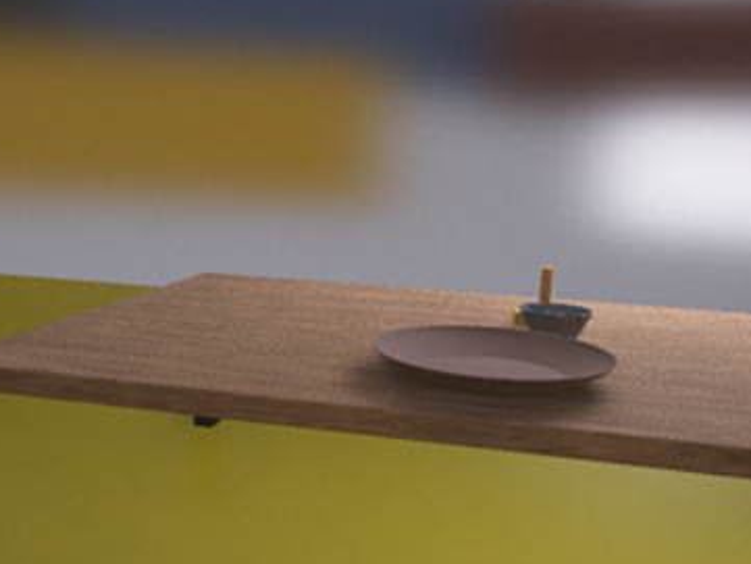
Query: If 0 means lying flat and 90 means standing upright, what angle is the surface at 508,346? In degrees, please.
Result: 29
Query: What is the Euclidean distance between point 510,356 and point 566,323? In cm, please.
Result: 10
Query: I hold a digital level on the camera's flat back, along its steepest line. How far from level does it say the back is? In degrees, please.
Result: 82
